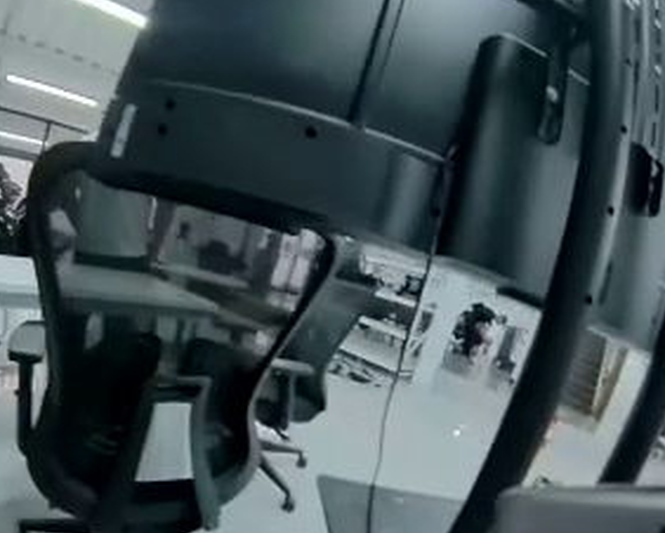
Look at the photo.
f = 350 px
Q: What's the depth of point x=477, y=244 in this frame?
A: 15.0 inches
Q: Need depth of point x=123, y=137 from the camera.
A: 13.9 inches
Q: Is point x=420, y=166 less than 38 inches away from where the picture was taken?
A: yes
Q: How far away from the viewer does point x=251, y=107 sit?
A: 14.6 inches
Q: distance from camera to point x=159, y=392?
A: 19.7 inches
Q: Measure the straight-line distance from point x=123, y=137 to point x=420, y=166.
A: 12.5 inches
